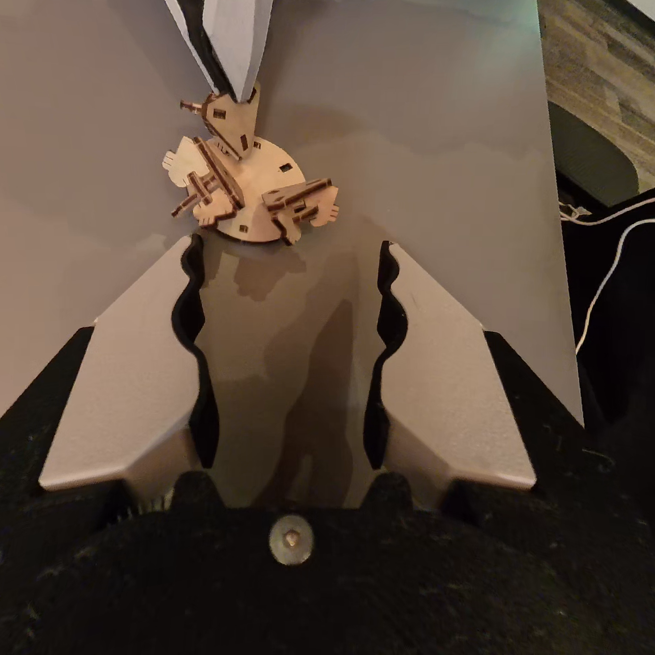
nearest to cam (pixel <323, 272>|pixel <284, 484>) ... Pixel <284, 484>.
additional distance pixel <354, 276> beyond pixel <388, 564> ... 0.12 metres.
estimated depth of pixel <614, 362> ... 0.23 metres.
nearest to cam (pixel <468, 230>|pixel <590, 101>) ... Pixel <468, 230>.
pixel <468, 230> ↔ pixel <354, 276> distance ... 0.09 metres.
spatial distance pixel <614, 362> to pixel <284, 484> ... 0.20 metres.
